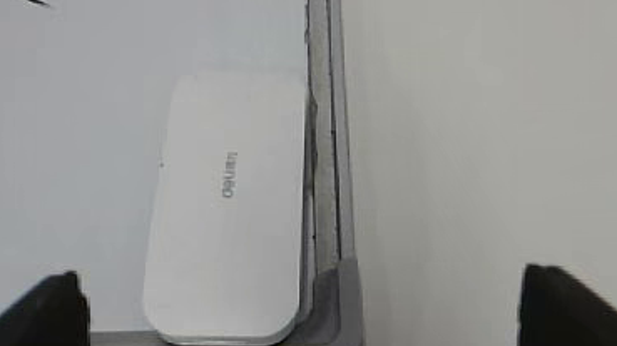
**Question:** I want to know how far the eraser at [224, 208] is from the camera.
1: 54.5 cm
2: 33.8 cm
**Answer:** 2

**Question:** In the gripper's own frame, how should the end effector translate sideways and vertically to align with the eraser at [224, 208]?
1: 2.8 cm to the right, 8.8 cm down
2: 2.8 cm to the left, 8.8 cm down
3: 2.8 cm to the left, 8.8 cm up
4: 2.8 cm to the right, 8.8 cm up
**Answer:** 2

